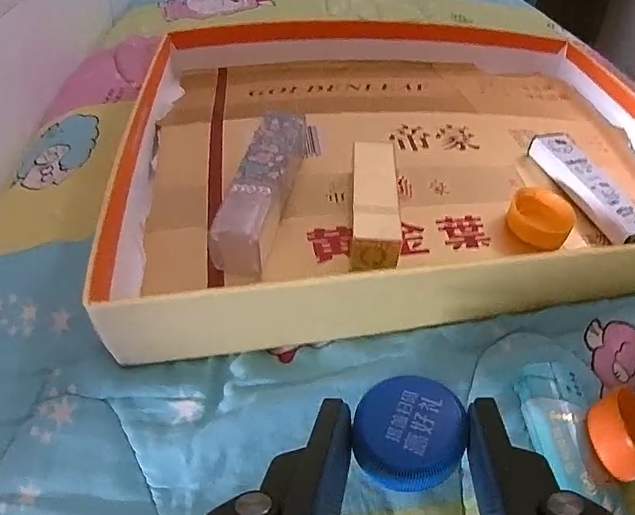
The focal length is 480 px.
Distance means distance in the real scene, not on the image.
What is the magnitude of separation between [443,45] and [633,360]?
25.4 centimetres

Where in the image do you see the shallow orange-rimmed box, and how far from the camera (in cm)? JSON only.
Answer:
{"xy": [291, 325], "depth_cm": 14.8}

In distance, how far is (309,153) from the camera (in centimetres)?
22.9

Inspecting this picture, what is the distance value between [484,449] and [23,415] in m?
0.146

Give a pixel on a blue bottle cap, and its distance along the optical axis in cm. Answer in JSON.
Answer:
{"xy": [409, 429], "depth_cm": 11.1}

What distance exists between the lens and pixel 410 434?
110 mm

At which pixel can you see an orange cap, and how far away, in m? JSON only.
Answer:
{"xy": [624, 435], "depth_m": 0.113}

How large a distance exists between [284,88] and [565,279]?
0.203m

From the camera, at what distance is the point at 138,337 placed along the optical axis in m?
0.141

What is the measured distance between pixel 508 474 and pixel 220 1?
50.4 cm

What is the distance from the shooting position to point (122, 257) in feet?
0.543

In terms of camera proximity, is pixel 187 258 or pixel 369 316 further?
pixel 187 258

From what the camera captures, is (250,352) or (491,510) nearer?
(491,510)

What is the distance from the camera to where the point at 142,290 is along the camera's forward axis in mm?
175

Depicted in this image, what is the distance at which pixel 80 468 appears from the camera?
4.97 inches

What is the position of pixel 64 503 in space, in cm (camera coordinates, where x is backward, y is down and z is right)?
(-11.8, 7.1, -8.1)

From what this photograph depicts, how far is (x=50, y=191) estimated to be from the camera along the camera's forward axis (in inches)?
8.61

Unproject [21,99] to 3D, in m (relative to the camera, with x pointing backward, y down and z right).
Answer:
(-0.260, -0.103, -0.198)

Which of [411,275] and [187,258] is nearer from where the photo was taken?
[411,275]

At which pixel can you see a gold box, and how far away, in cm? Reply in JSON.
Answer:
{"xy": [375, 203], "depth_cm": 18.1}

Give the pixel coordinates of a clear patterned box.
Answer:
[259, 195]

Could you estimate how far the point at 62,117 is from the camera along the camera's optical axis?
0.275 metres
